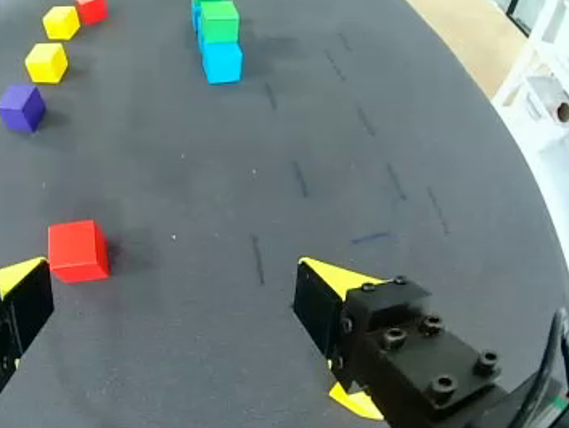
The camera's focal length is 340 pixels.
Q: I'd like to know which is nearer the camera: the spot at pixel <119, 370> or the spot at pixel <137, 261>.
A: the spot at pixel <119, 370>
Q: Distance, the spot at pixel <49, 312> to the red cube at <76, 250>?
A: approximately 91 millimeters
Q: Report the point-to-point distance between the spot at pixel <119, 370> and the spot at pixel <137, 261>.
A: approximately 74 millimeters
Q: Between the spot at pixel <364, 197> and the spot at pixel <172, 361>, what's the distance?
A: approximately 178 millimeters
